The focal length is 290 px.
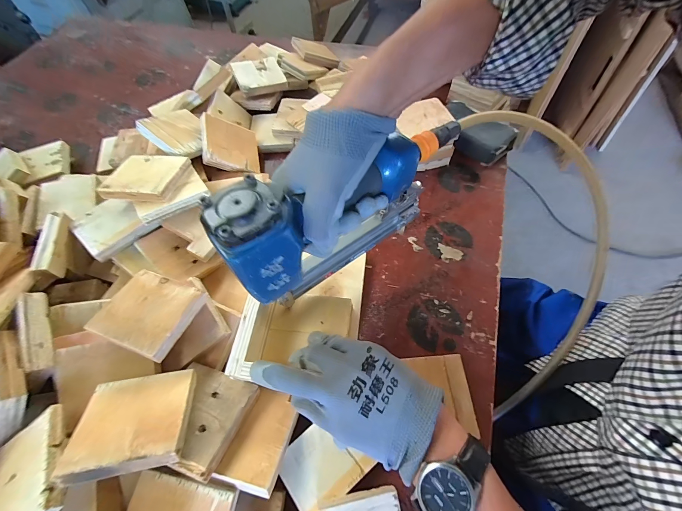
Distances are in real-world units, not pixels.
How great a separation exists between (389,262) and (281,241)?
238mm

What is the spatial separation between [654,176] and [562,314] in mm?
1326

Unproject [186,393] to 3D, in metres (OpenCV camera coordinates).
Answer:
(-0.158, 0.141, 0.300)

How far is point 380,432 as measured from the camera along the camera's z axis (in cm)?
23.4

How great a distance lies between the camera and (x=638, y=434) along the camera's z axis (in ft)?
0.731

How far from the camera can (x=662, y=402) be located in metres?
0.214

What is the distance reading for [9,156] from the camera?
486mm

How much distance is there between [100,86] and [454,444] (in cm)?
92.4

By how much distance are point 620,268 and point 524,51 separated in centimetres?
129.8

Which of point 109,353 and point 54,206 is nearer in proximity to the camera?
point 109,353

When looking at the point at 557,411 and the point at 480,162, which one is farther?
the point at 480,162

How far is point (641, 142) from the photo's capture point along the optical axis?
129.3 cm

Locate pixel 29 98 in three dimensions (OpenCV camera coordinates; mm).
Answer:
(-675, -340, 636)

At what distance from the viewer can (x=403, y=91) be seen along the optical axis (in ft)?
0.743

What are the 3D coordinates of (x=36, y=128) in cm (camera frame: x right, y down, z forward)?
(-62.3, -26.1, 60.2)

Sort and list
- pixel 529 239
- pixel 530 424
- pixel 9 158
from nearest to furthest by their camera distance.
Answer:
pixel 530 424 < pixel 9 158 < pixel 529 239

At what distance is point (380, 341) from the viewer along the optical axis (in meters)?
0.373

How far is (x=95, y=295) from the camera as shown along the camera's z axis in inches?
15.53

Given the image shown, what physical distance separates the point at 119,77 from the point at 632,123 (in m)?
1.931

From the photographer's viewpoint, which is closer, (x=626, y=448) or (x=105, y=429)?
(x=626, y=448)

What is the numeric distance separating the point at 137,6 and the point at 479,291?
2.028 metres

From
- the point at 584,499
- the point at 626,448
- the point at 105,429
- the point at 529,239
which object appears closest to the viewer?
the point at 626,448

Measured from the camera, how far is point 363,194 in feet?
0.874
